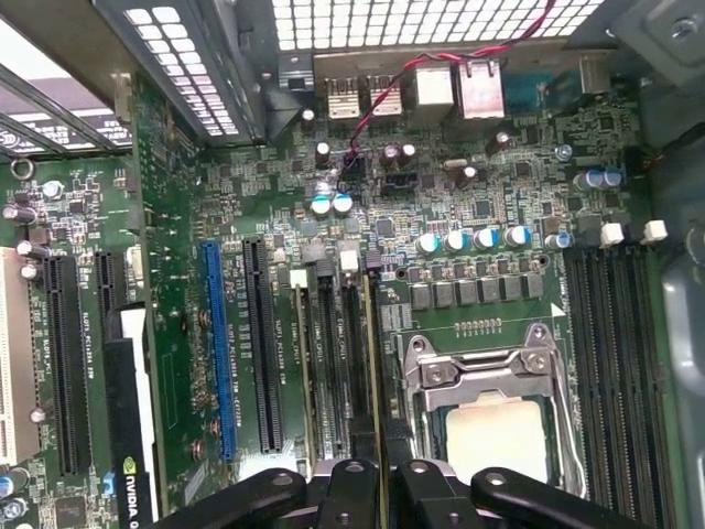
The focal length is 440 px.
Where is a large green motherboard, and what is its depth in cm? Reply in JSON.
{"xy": [243, 274], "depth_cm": 19.0}
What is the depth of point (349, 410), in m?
0.19
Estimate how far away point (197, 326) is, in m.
0.16
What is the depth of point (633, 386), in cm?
19.6
